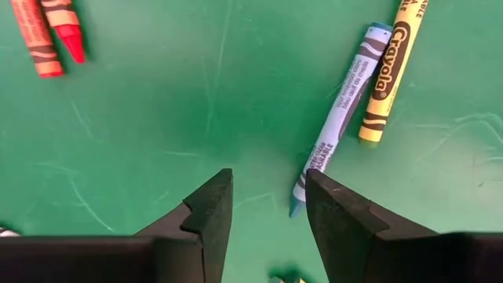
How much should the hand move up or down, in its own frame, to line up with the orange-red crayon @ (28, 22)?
up: 64 millimeters
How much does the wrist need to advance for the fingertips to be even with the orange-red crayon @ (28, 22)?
roughly 14 millimeters
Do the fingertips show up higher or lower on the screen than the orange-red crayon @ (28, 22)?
lower
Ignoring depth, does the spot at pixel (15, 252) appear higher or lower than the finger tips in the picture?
lower
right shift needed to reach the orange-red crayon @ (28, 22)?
no
